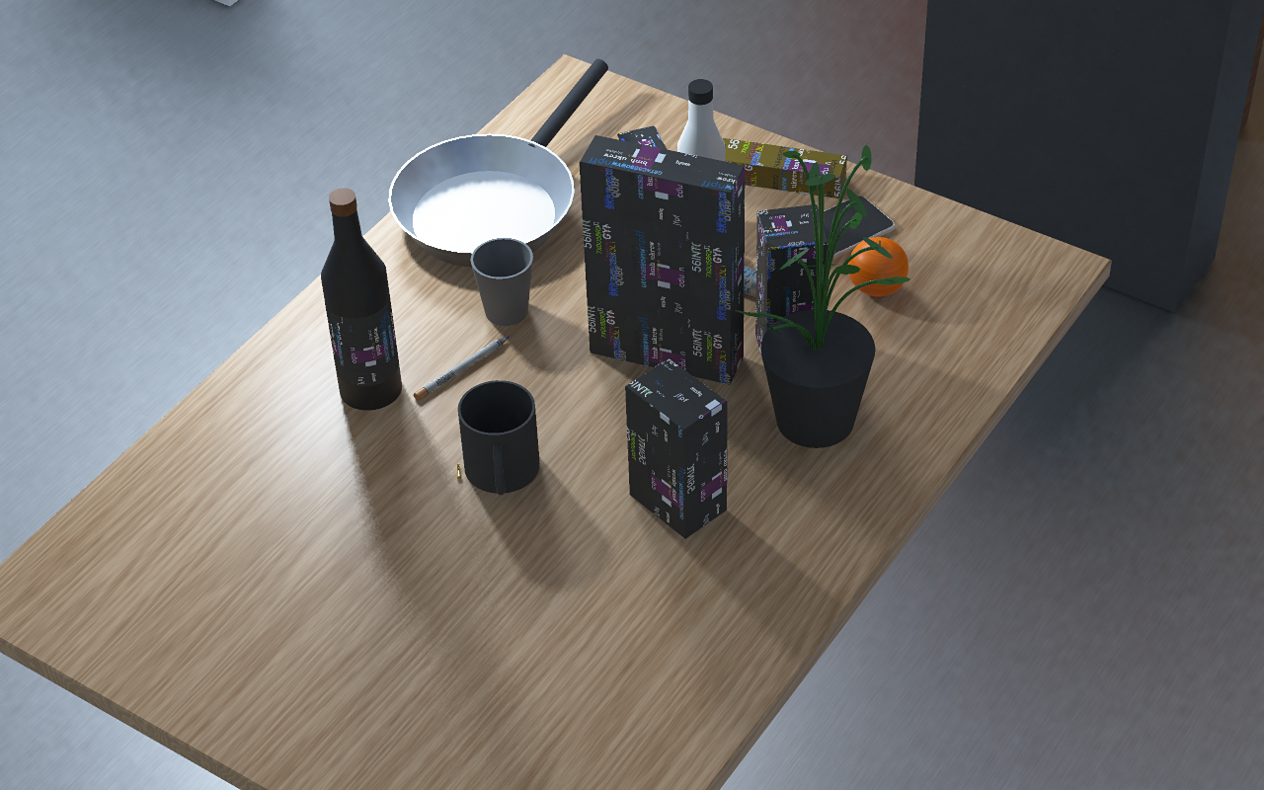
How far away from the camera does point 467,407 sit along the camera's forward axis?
2685 mm

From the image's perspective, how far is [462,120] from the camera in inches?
181.76

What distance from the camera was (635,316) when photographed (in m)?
2.784

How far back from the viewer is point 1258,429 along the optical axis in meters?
3.952

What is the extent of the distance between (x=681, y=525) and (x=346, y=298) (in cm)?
46.4

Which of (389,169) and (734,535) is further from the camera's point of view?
(389,169)

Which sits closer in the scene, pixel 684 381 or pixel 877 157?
pixel 684 381

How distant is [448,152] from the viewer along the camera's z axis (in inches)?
121.69

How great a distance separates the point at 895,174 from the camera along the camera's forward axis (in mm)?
4461

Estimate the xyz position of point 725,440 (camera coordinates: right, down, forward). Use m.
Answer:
(0.103, 0.051, 2.581)

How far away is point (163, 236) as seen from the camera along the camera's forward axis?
439.1 centimetres

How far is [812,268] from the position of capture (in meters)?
2.711

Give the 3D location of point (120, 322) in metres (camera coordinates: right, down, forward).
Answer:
(-0.926, -0.131, 4.223)

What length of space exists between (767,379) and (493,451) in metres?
0.330

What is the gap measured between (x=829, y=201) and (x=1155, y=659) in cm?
102.7

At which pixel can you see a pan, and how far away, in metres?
(488, 187), 3.082 metres

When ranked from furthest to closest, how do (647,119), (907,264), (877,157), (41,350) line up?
(877,157)
(41,350)
(647,119)
(907,264)

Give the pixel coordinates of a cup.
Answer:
(504, 278)

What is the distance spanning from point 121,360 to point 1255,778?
205.9 cm
